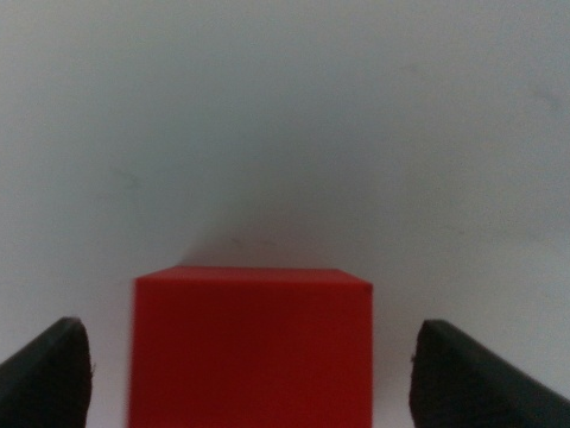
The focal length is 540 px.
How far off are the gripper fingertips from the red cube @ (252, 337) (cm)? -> Around 0.7 cm, I'd say.
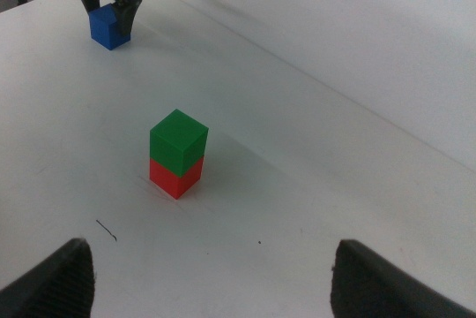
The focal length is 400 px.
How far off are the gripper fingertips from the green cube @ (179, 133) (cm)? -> Around 35.3 cm, I'd say.
